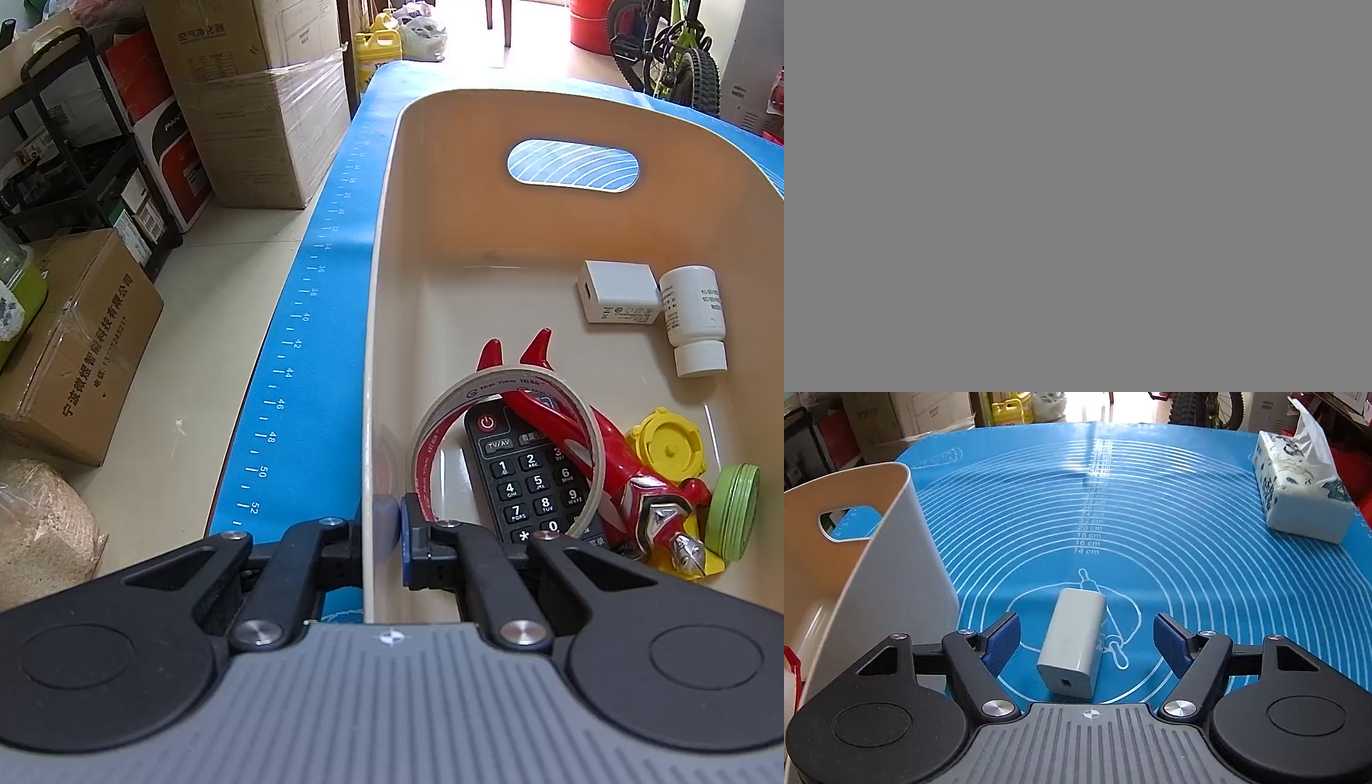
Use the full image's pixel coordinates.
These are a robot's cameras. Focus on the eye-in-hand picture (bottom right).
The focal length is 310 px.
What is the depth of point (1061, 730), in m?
0.052
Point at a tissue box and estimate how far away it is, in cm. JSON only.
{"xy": [1304, 501], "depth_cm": 22.8}
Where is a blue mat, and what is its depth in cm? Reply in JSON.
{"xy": [1134, 505], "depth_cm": 29.7}
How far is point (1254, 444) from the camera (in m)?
0.394
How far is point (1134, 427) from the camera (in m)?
0.432
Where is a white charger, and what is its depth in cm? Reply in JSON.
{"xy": [1074, 646], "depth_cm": 15.1}
